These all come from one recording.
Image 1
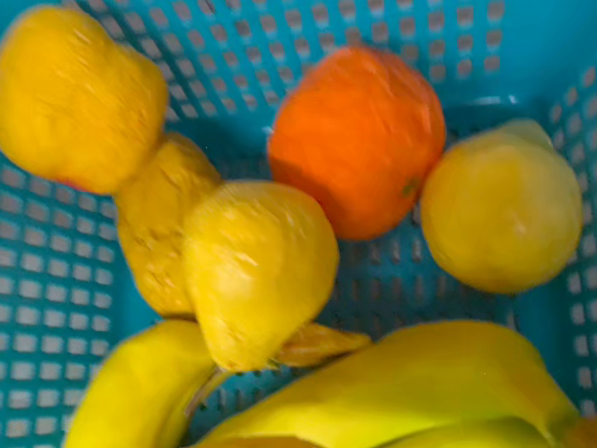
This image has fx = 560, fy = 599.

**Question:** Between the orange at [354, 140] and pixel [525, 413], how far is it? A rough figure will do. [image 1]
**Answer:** 10 centimeters.

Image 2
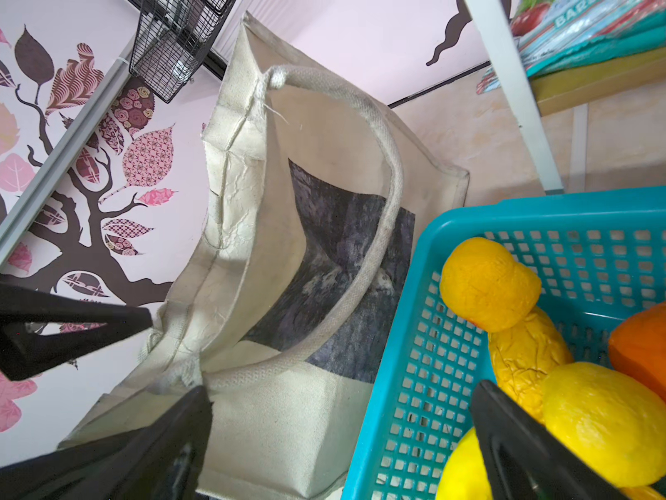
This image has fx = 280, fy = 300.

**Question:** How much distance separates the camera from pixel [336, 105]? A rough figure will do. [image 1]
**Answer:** 20 centimeters.

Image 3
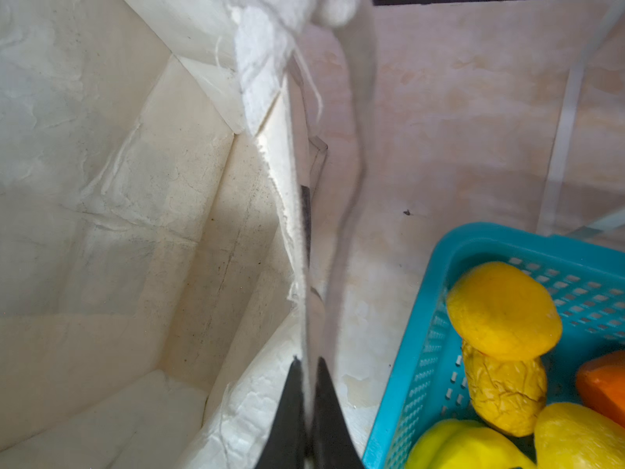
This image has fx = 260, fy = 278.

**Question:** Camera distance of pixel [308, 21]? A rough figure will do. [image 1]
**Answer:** 22 centimeters.

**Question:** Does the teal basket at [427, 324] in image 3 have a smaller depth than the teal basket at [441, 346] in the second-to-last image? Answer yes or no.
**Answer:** Yes.

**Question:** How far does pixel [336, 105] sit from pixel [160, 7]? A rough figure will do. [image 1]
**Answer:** 8 centimeters.

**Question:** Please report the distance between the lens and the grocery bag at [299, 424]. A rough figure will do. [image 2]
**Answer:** 24 centimeters.

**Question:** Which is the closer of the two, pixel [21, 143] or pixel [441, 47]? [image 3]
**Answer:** Pixel [21, 143].

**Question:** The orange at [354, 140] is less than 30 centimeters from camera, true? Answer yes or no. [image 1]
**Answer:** Yes.

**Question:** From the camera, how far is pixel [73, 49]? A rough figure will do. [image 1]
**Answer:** 19 centimeters.

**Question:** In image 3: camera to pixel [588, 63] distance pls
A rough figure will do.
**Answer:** 28 centimeters.

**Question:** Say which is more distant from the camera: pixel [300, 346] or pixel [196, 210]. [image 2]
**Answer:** Pixel [196, 210].

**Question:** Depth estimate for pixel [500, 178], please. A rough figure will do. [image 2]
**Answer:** 33 centimeters.

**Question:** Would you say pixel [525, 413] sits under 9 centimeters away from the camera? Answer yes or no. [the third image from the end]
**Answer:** No.

